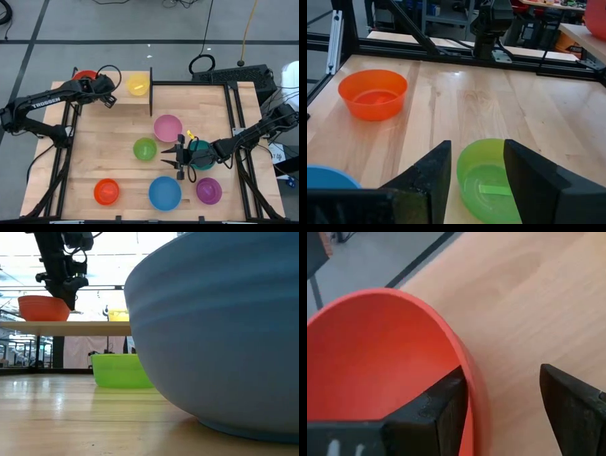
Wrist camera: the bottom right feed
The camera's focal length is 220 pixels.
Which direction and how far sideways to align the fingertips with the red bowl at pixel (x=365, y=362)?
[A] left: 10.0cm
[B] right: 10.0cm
A
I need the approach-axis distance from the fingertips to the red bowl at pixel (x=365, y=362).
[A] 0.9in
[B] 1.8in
B
